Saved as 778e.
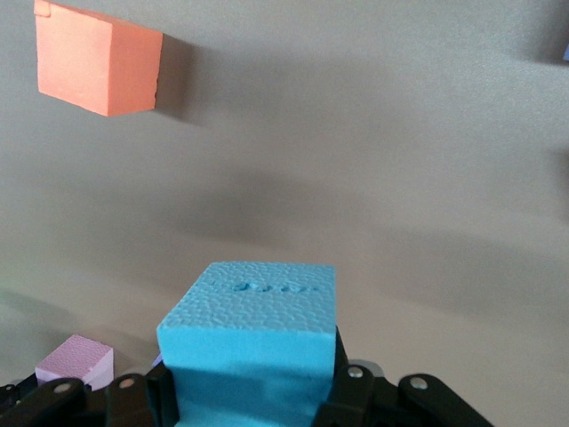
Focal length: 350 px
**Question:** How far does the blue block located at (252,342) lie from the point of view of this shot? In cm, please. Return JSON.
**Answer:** {"estimate_cm": 11}

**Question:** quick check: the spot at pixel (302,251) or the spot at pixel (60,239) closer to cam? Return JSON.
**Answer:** {"estimate": "spot at pixel (302,251)"}

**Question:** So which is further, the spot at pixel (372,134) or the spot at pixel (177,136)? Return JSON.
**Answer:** {"estimate": "spot at pixel (177,136)"}

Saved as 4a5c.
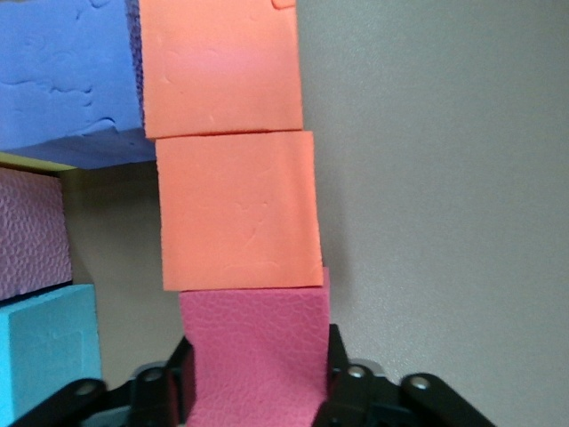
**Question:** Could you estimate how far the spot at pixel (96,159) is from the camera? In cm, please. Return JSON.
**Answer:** {"estimate_cm": 18}

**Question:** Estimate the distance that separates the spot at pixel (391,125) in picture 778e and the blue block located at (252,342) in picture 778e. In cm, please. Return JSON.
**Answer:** {"estimate_cm": 20}

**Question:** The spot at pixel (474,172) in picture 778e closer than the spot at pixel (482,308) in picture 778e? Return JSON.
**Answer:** {"estimate": true}

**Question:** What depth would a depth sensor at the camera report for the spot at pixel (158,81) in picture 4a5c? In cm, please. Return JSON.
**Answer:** {"estimate_cm": 13}

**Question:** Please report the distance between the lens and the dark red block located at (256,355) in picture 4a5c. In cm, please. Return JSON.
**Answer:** {"estimate_cm": 13}

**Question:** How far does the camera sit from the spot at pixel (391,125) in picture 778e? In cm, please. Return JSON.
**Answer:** {"estimate_cm": 26}

